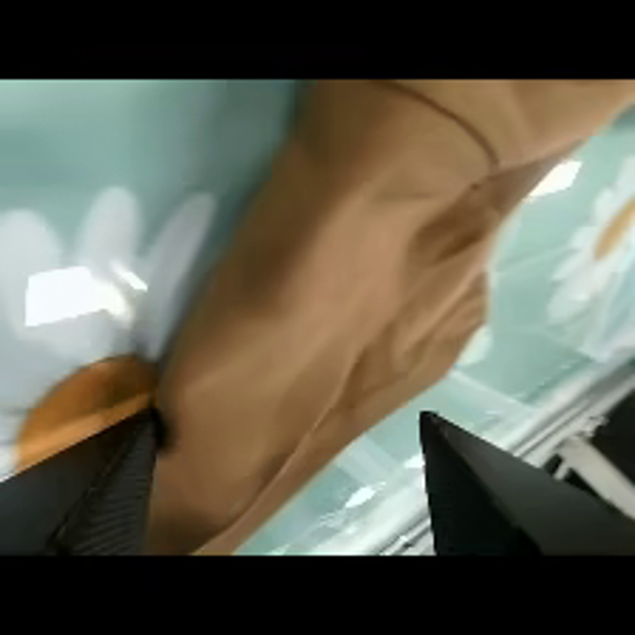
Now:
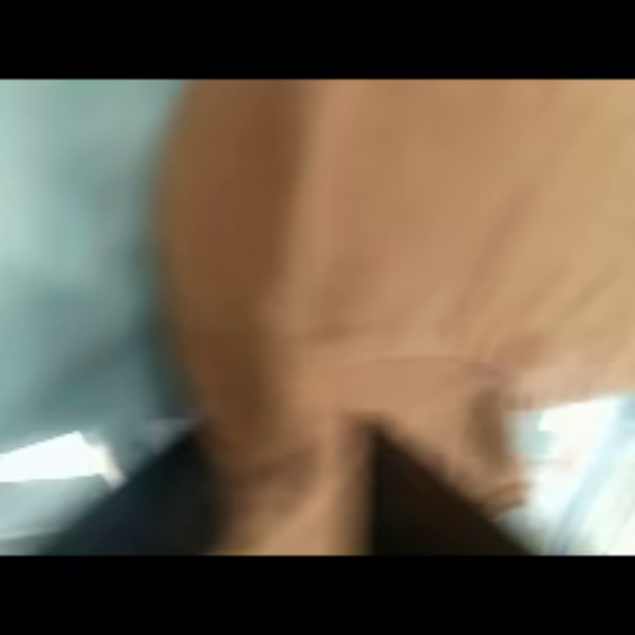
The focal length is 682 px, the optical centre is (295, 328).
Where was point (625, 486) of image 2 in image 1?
out of view
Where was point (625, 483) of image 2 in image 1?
out of view
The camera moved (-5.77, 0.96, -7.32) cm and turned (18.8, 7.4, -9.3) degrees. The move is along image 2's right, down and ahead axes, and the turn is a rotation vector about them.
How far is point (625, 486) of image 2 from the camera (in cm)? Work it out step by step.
Same point in image 1: out of view, so can't triangulate
Estimated depth ≈ 61.4 cm
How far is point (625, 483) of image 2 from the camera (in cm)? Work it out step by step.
Same point in image 1: out of view, so can't triangulate
Estimated depth ≈ 61.1 cm
